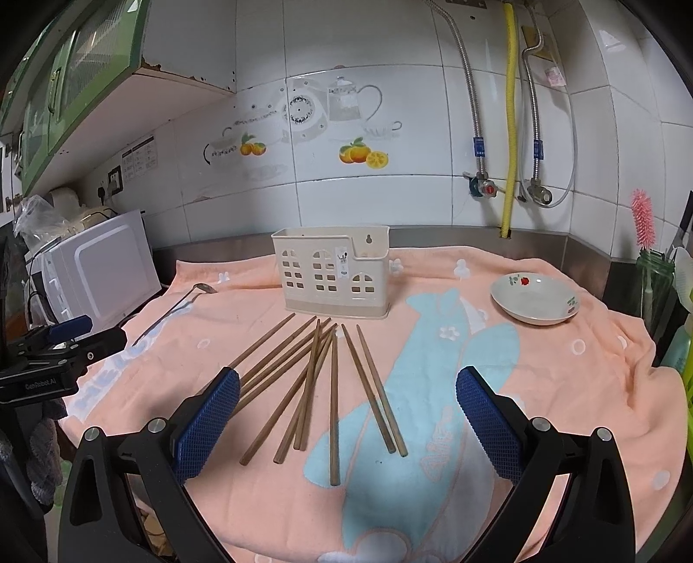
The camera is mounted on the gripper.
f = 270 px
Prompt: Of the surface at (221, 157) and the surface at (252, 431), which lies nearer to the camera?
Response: the surface at (252, 431)

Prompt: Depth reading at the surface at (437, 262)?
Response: 0.53 m

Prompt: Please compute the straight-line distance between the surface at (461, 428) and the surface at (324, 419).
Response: 0.15 m

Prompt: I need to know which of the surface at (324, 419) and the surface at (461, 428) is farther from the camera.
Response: the surface at (324, 419)

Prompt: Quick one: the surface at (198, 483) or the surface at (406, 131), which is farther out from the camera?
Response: the surface at (406, 131)

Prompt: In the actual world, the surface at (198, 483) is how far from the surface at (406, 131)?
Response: 0.64 m

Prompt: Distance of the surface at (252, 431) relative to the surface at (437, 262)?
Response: 0.46 m

